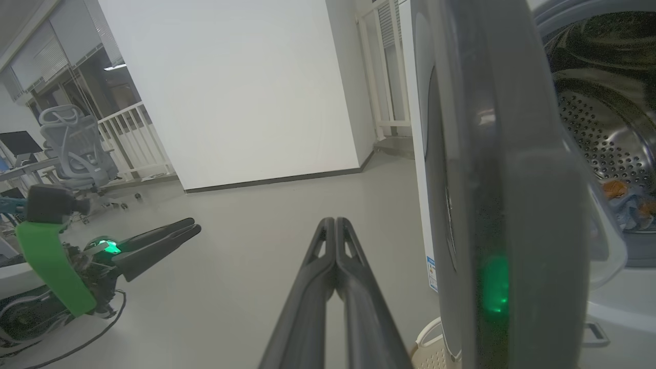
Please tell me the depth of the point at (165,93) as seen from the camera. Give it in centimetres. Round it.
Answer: 219
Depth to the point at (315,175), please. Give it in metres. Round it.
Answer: 2.15
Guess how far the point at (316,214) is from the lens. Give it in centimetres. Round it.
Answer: 147
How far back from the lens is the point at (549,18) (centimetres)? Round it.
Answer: 28
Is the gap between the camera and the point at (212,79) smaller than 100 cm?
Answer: no
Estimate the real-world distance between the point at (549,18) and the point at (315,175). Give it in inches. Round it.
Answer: 75
